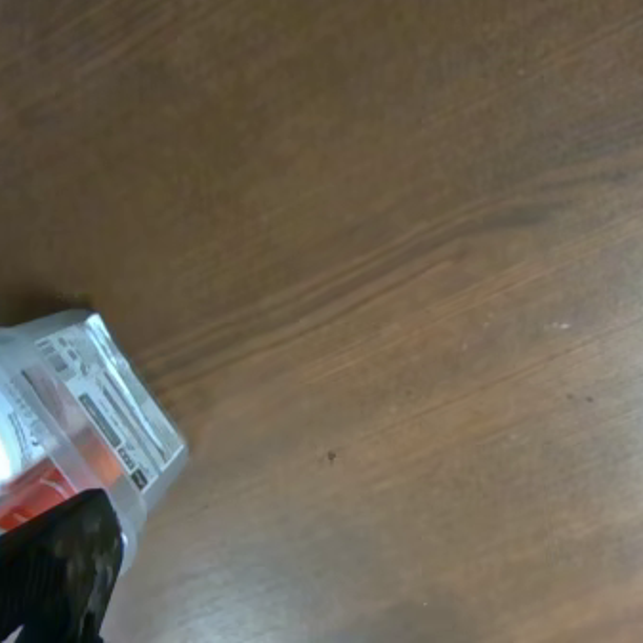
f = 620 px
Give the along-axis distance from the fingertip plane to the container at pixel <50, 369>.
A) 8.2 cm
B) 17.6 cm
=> B
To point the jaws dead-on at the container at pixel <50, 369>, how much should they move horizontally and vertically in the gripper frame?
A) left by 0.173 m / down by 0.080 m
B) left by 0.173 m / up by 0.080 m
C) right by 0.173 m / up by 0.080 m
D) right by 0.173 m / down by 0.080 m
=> A
